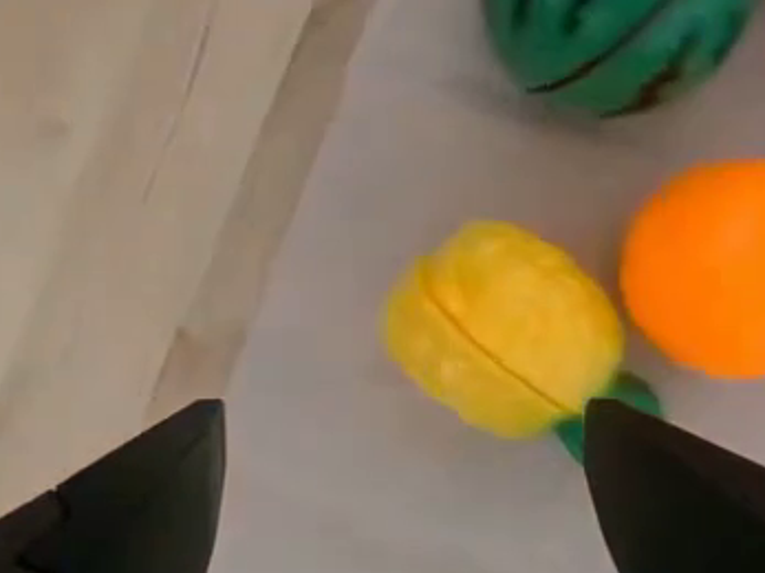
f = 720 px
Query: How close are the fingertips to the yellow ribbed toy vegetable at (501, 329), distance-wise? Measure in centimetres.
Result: 6.0 cm
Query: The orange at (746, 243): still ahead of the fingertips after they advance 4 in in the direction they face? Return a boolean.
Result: false
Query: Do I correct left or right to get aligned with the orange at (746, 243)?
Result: right
